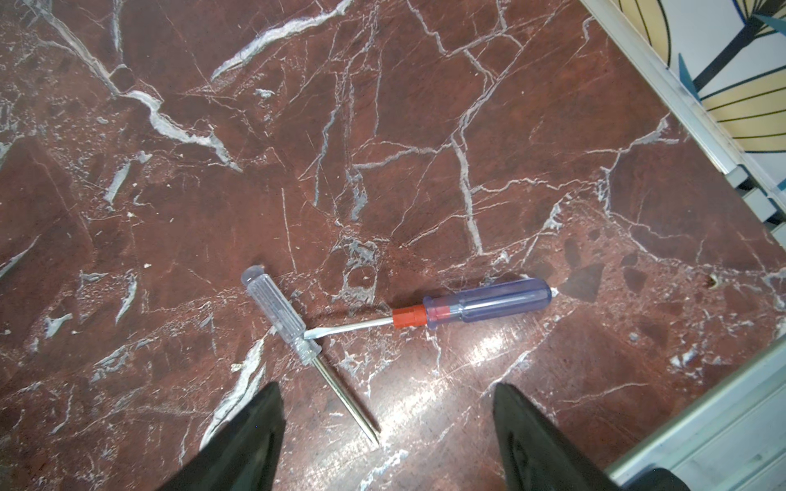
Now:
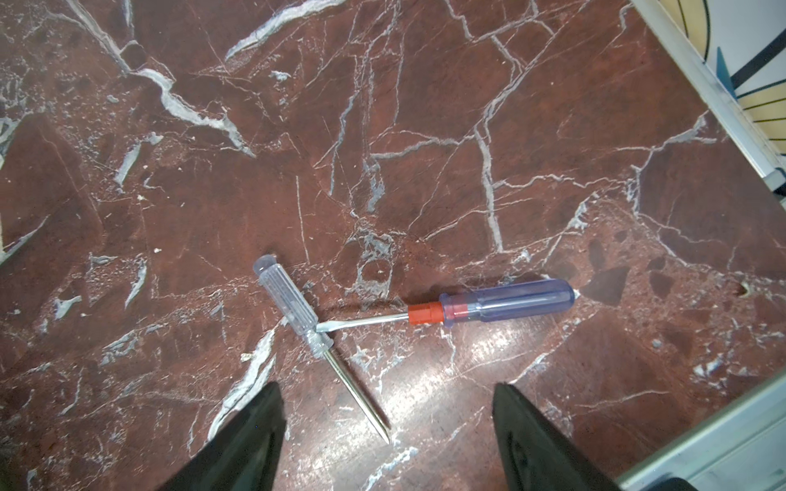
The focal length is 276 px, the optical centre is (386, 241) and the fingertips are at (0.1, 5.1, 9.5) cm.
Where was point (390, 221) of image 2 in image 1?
[373, 228]
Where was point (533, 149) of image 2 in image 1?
[507, 155]
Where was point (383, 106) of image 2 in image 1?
[363, 119]
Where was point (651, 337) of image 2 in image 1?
[628, 331]
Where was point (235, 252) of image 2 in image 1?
[224, 264]
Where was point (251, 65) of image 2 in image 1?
[236, 84]
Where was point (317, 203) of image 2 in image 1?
[303, 214]
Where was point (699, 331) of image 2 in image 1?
[673, 323]
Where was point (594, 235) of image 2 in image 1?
[569, 234]
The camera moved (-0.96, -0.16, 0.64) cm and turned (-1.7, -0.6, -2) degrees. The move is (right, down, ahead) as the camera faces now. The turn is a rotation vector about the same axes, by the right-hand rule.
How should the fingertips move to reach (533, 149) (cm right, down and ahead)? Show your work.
Match in image 1: (507, 155)
Lens distortion: small
Without the rotation = (507, 155) rotated by (1.7, 0.6, 2) degrees = (515, 150)
Disparity in x = 515 - 533 = -18 px
Pixels from centre = 515 - 386 = 129 px
Depth = (focal length × move right - pixels from centre × move ahead) / disparity = (276 × (-0.96) - 129 × 0.64) / (-18) = (-264.96 - 82.56) / (-18) = -347.52 / (-18) = 19.3 cm
Right of the camera ≈ 10.3 cm
Down from the camera ≈ -6.0 cm
From the fingertips = (right, down, depth) - fingertips = (10.3, -6.0, 19.3) - (0.1, 5.1, 9.5) = (10.2, -11.1, 9.8) cm
If I closed now, would that point be between the fingertips? no
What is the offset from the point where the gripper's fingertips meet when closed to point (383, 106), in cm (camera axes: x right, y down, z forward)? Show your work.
Match in image 1: (363, 119)
Lens distortion: small
Without the rotation = (363, 119) rotated by (1.7, 0.6, 2) degrees = (370, 108)
Disparity in x = 370 - 383 = -13 px
Pixels from centre = 370 - 386 = -16 px
Depth = (focal length × move right - pixels from centre × move ahead) / disparity = (276 × (-0.96) - (-16) × 0.64) / (-13) = (-264.96 - (-10.24)) / (-13) = -254.72 / (-13) = 19.6 cm
Right of the camera ≈ -0.2 cm
Down from the camera ≈ -8.9 cm
From the fingertips = (right, down, depth) - fingertips = (-0.2, -8.9, 19.6) - (0.1, 5.1, 9.5) = (-0.3, -14.0, 10.1) cm
If I closed now, would that point be between the fingertips? no
